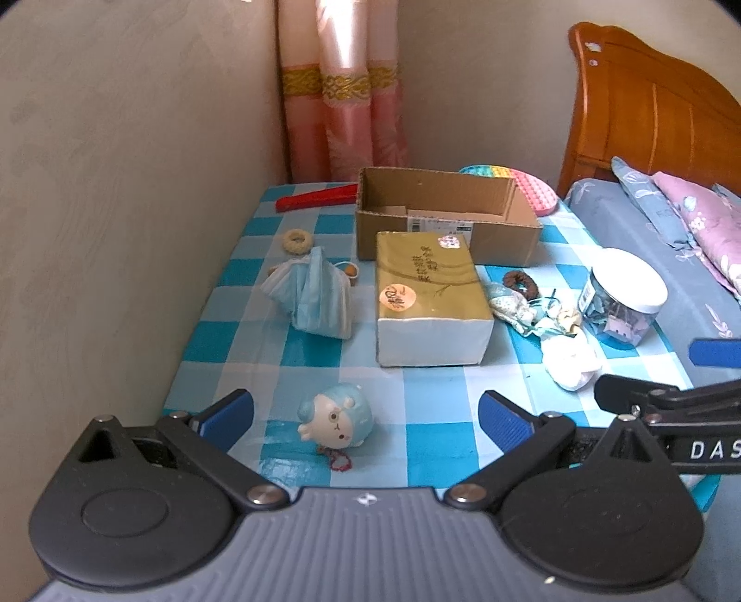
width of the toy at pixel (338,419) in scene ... 5.3 cm.
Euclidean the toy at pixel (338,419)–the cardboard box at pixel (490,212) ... 41.2 cm.
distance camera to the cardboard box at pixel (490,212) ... 49.5 cm.
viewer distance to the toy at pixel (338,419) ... 22.3 cm.
